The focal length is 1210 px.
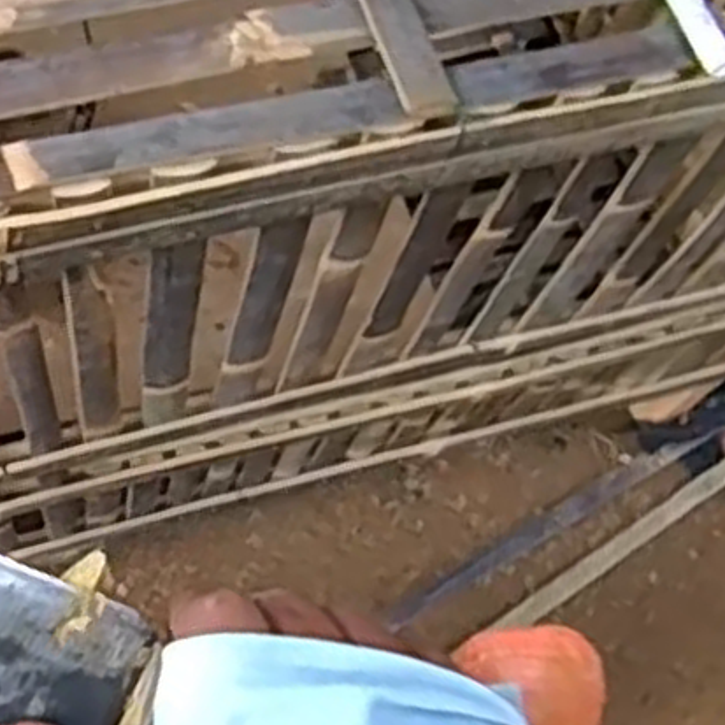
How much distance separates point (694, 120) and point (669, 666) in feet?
2.905

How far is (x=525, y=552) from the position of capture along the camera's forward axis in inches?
57.64

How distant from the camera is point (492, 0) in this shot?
0.672m

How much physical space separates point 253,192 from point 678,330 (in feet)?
2.102

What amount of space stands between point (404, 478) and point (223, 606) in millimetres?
1163

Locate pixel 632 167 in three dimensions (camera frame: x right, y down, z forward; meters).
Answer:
(0.166, -0.122, 0.781)

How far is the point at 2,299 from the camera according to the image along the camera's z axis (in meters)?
0.651

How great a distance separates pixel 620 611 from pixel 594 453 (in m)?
0.185

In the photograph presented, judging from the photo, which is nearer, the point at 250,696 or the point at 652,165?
the point at 250,696

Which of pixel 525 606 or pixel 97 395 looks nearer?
pixel 97 395

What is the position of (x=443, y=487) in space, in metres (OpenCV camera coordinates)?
(0.091, 0.147, 1.465)

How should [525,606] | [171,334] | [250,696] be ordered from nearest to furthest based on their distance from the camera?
[250,696]
[171,334]
[525,606]

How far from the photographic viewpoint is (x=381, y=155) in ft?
2.085

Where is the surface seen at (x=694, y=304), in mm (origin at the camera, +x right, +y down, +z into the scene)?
(283, -52, 1101)

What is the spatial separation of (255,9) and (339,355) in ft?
1.124

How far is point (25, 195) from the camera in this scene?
56.8cm

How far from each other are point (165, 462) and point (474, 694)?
697 millimetres

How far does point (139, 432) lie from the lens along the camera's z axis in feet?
2.930

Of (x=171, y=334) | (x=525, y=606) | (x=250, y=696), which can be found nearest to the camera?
(x=250, y=696)

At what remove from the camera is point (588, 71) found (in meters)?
0.665

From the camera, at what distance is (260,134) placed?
23.99 inches

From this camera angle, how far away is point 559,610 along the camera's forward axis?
1441 mm

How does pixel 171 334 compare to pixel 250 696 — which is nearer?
pixel 250 696
